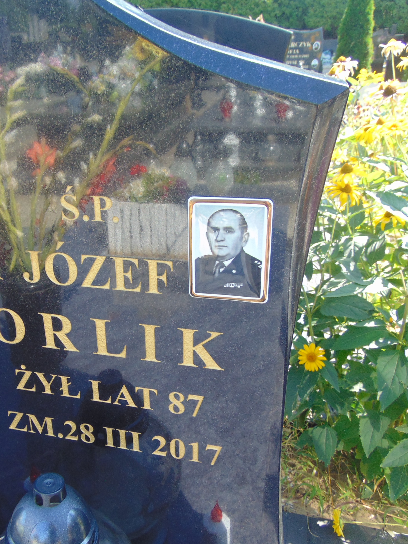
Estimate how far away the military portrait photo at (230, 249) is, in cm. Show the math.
Edge pixels: (230, 197), (230, 299)
Physical size ≈ 11.3 cm
Size in pixels = 299 − 197 = 102 px
Focal length ≈ 520 px
Distance = focal length × physical size / size in pixels = 520 × 11.3 / 102 = 57.6 cm
